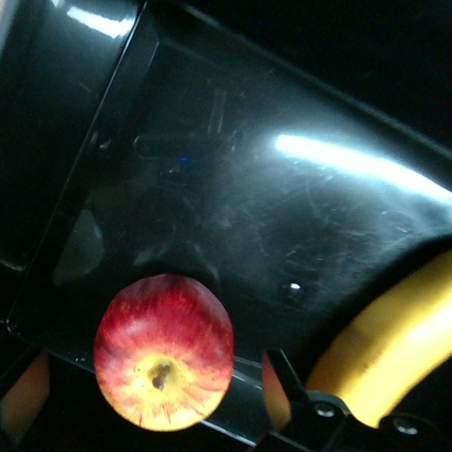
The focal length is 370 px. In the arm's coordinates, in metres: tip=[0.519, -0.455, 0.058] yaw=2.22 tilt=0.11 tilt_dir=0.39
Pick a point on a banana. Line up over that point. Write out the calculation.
Banana: at (406, 333)
Where the gripper would land: (155, 368)
Offset right in the image ≈ 0.126 m
Offset up in the image ≈ 0.002 m
Image right, in the arm's axes = (cos(yaw), sin(yaw)) = (cos(2.22), sin(2.22)) = (-0.605, 0.797)
Image up, in the arm's axes = (-sin(yaw), cos(yaw)) = (-0.797, -0.605)
Move = offset right × image right + offset up × image up = 0.126 × (-0.605, 0.797) + 0.002 × (-0.797, -0.605) = (-0.078, 0.099) m
Goal = tip + move = (0.519, -0.455) + (-0.078, 0.099) = (0.441, -0.356) m
Distance to move = √((-0.078)² + 0.099²) = 0.126 m
Lined up before moving (within 0.02 m)? 0.126 ≥ 0.02, so no
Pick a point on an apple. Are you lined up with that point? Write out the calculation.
Apple: at (163, 346)
Where the gripper would land: (155, 368)
Offset right in the image ≈ 0.004 m
Offset up in the image ≈ 0.013 m
Image right, in the arm's axes = (cos(yaw), sin(yaw)) = (cos(2.22), sin(2.22)) = (-0.605, 0.797)
Image up, in the arm's axes = (-sin(yaw), cos(yaw)) = (-0.797, -0.605)
Move = offset right × image right + offset up × image up = 0.004 × (-0.605, 0.797) + 0.013 × (-0.797, -0.605) = (-0.013, -0.005) m
Goal = tip + move = (0.519, -0.455) + (-0.013, -0.005) = (0.506, -0.460) m
Distance to move = √((-0.013)² + (-0.005)²) = 0.014 m
Lined up (within 0.02 m)? 0.014 < 0.02, so yes
